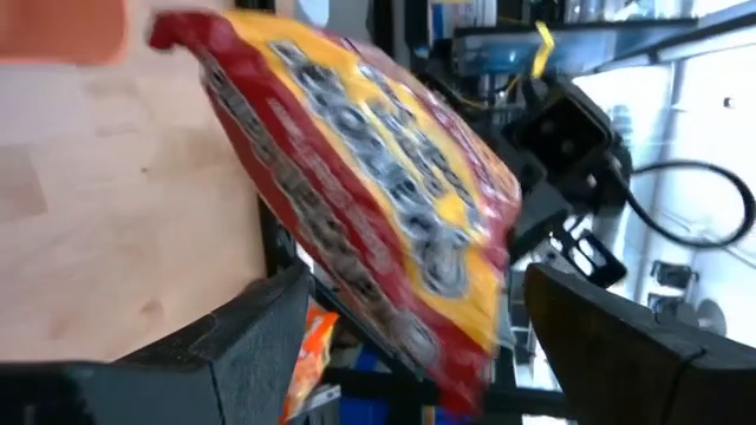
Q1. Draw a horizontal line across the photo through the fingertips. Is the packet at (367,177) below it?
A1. no

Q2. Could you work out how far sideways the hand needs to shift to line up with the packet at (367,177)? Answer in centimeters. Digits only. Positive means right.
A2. -1.4

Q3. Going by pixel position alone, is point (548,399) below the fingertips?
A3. yes

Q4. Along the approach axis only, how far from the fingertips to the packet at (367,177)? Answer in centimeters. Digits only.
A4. 0.6

